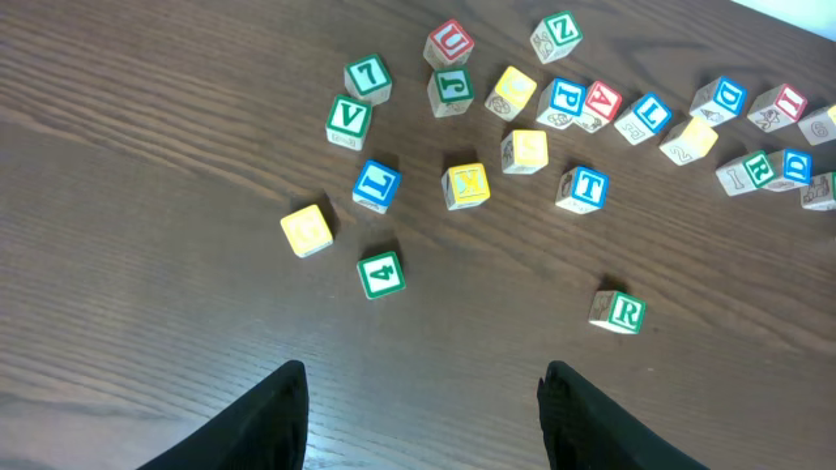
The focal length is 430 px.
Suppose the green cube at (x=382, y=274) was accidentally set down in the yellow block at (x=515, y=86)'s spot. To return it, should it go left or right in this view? Left.
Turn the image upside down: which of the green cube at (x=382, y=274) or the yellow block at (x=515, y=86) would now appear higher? The green cube.
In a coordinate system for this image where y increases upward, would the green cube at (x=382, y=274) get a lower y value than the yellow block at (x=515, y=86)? Yes.
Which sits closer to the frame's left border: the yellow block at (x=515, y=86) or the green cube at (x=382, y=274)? The green cube.
